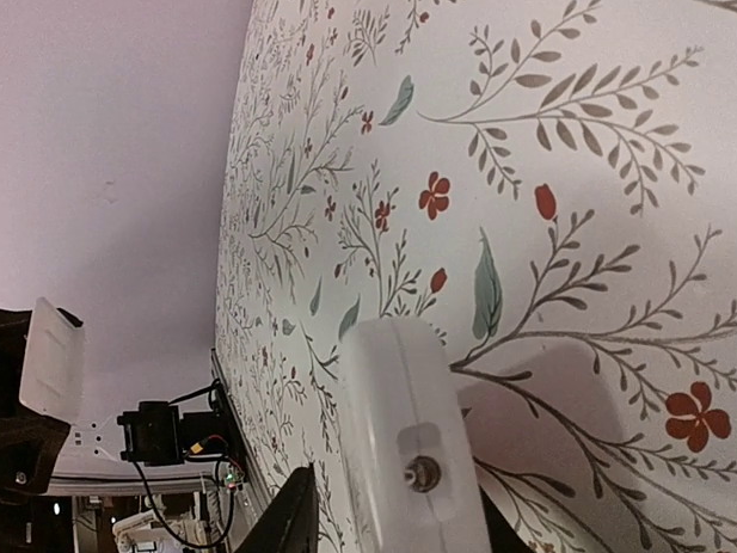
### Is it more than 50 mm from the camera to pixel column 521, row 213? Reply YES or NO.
YES.

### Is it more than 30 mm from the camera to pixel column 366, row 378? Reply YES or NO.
YES.

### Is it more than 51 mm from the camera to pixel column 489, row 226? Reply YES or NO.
YES.

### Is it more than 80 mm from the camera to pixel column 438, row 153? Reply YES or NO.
YES.

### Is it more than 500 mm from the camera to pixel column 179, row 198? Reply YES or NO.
YES.

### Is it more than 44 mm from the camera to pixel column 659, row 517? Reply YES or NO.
YES.

